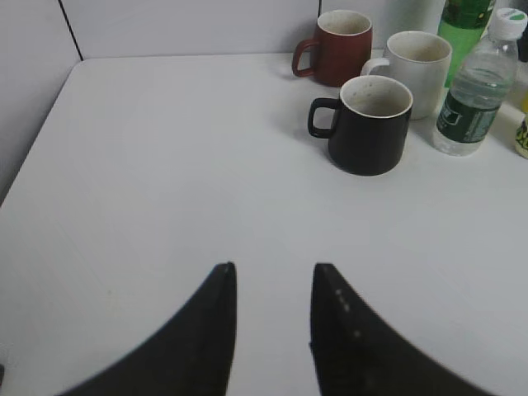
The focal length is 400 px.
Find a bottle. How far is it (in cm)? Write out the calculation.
Position in the image: (484, 78)
Edges: (460, 70), (506, 94)
Apparent size = √((506 − 460)² + (94 − 70)²) = 52 px
Real size ≈ 5.4 cm
Depth = focal length × real size ÷ apparent size = 400 × 5.4 ÷ 52 = 41.5 cm
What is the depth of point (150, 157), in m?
0.51
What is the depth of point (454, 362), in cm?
33.4
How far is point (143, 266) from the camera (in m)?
0.40
